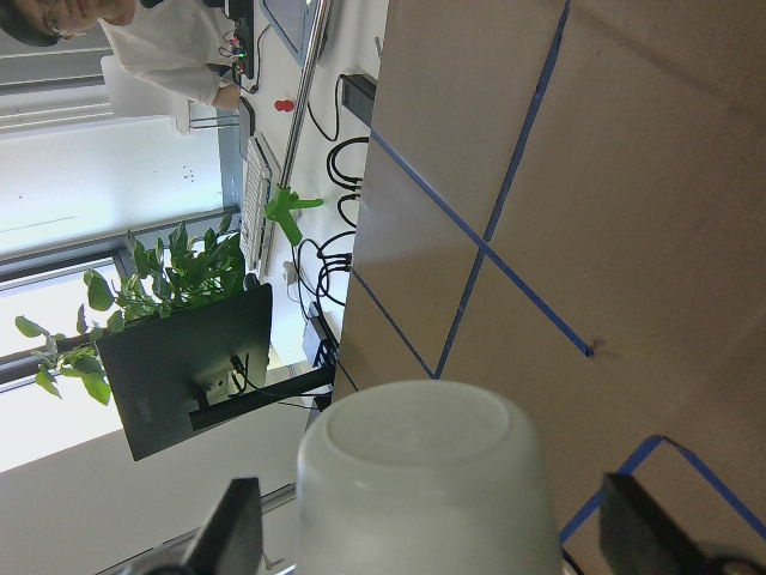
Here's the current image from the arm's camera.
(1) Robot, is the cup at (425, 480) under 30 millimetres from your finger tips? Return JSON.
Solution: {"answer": false}
